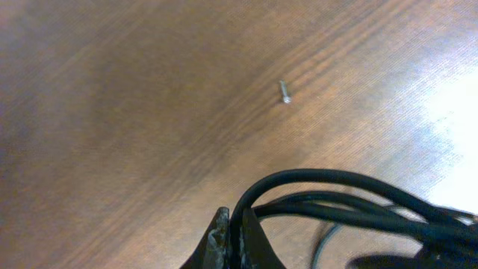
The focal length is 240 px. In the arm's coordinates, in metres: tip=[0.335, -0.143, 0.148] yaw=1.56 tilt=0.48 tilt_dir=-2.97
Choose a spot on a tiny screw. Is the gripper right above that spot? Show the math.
Tiny screw: pixel (286, 98)
Spot straight below the gripper: (253, 170)
Error right in the image ≈ 0.033 m
Error up in the image ≈ 0.073 m
Image right, in the arm's axes = (cos(yaw), sin(yaw)) = (cos(1.56), sin(1.56)) = (0.011, 1.000)
Image up, in the arm's axes = (-sin(yaw), cos(yaw)) = (-1.000, 0.011)
Move = error right · image right + error up · image up = 0.033 · (0.011, 1.000) + 0.073 · (-1.000, 0.011) = (-0.073, 0.034) m
Target = tip + move = (0.335, -0.143) + (-0.073, 0.034) = (0.262, -0.109) m
Distance to move = √((-0.073)² + 0.034²) = 0.081 m
Lined up (within 0.02 m)? 0.081 ≥ 0.02, so no
